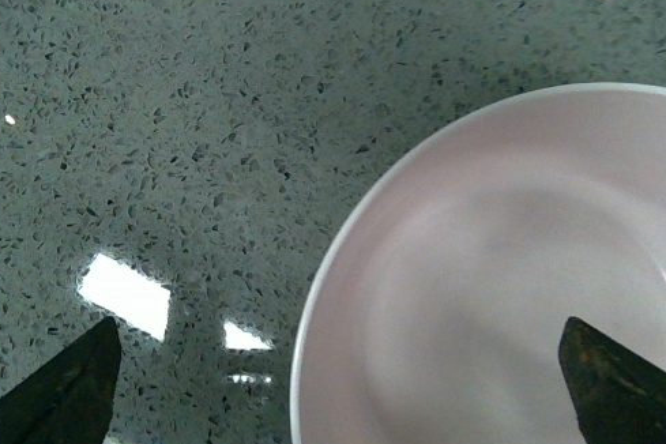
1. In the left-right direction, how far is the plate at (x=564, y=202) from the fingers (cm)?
6.4 cm right
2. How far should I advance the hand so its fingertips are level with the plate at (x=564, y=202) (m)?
0.046 m
